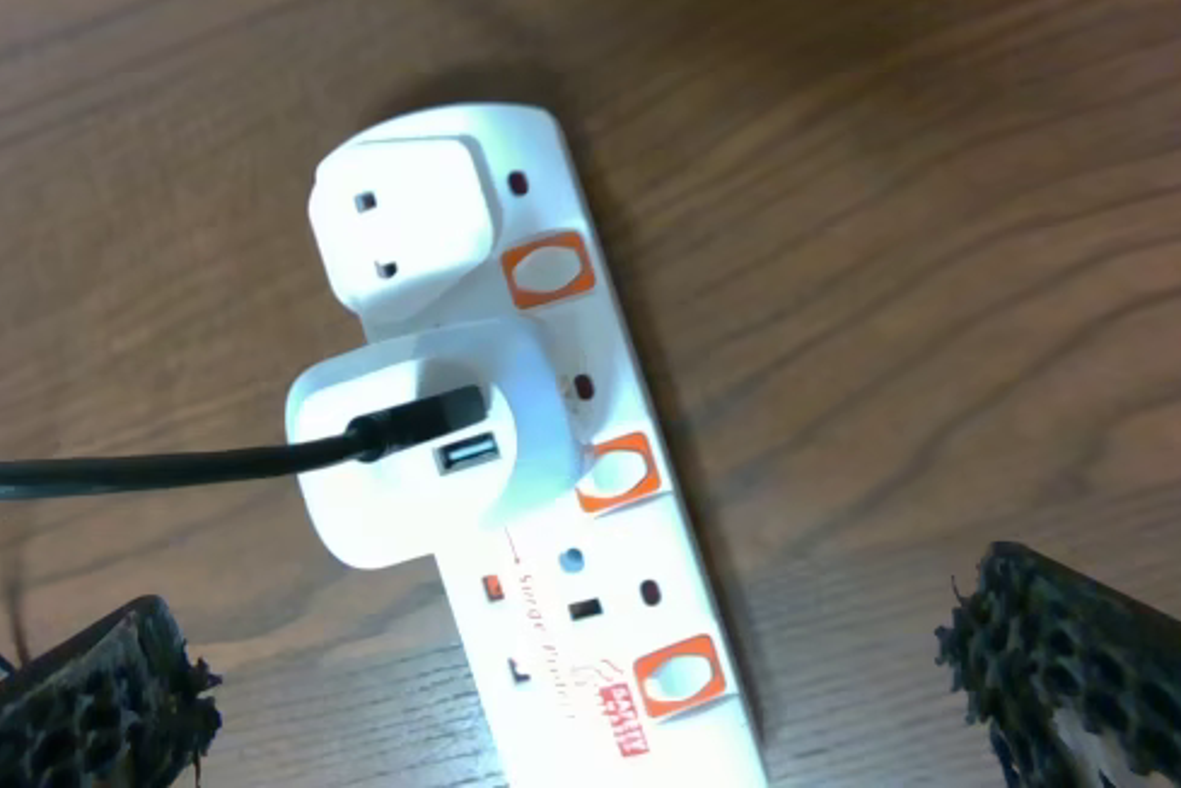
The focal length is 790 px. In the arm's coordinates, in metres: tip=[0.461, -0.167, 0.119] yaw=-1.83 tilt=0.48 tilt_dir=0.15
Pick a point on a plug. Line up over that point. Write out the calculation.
Plug: pixel (402, 221)
Spot straight below the gripper: (635, 489)
Gap right in the image ≈ -0.060 m
Gap up in the image ≈ 0.069 m
Image right, in the arm's axes = (cos(yaw), sin(yaw)) = (cos(-1.83), sin(-1.83)) = (-0.256, -0.967)
Image up, in the arm's axes = (-sin(yaw), cos(yaw)) = (0.967, -0.256)
Move = gap right × image right + gap up × image up = -0.060 × (-0.256, -0.967) + 0.069 × (0.967, -0.256) = (0.082, 0.040) m
Target = tip + move = (0.461, -0.167) + (0.082, 0.040) = (0.543, -0.127) m
Length of the move = √(0.082² + 0.040²) = 0.091 m
Lined up to begin with (within 0.02 m)? 0.091 ≥ 0.02, so no
